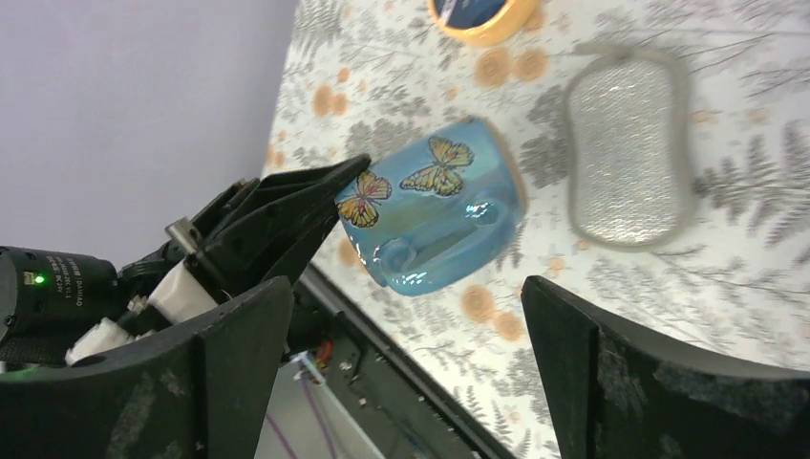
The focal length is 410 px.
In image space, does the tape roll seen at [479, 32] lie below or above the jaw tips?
above
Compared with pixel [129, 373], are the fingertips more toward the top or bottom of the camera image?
top
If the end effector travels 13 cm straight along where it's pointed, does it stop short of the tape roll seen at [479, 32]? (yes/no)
yes
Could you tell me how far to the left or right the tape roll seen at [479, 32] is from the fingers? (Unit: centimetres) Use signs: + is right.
6.5
